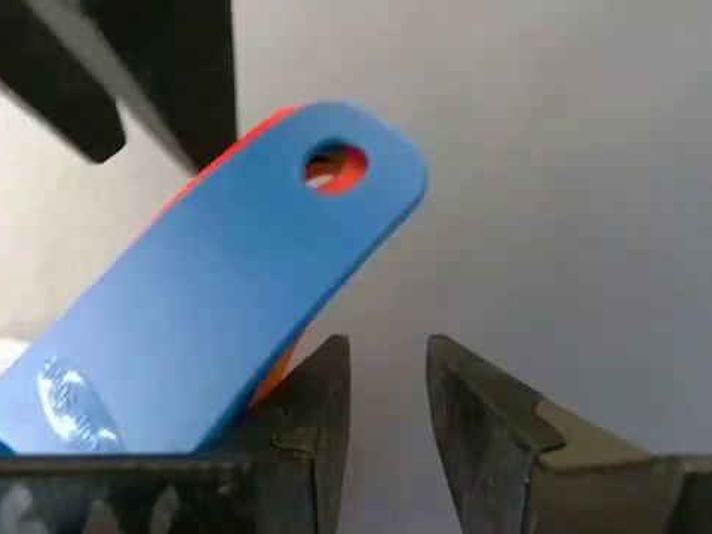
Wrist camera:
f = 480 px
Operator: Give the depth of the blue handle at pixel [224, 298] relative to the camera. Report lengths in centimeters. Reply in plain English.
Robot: Depth: 8.1 cm.
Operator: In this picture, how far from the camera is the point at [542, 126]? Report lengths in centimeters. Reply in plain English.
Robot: Close to 13.4 cm.
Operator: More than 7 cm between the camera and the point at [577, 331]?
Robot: Yes.
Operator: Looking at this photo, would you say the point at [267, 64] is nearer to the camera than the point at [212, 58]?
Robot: No.
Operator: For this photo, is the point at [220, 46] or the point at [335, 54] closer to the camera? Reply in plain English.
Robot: The point at [220, 46], by the look of it.
